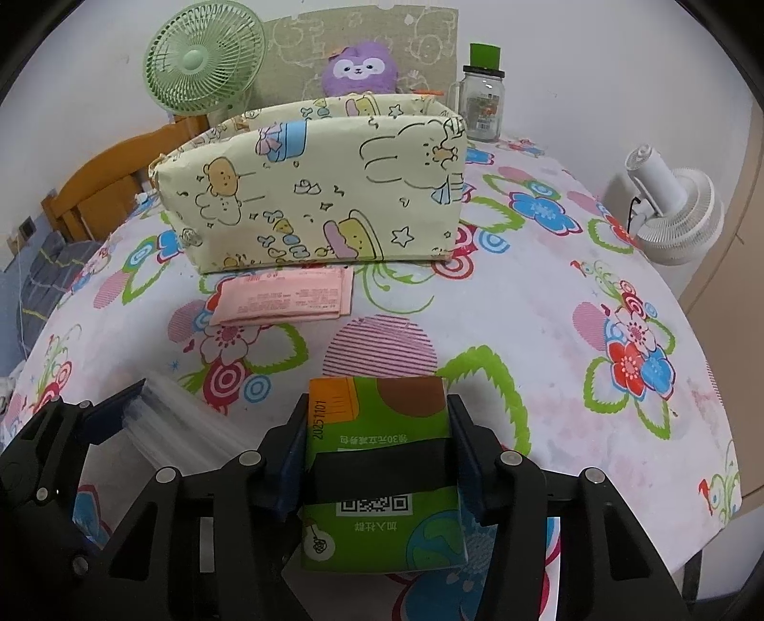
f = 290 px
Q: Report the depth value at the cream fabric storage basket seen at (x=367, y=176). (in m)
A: 0.141 meters
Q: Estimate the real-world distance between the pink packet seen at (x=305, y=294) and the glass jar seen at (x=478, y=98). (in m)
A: 0.451 meters
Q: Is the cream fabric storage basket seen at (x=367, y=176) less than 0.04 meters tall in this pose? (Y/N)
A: N
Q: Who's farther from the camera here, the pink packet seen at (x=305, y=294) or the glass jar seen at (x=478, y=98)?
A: the glass jar
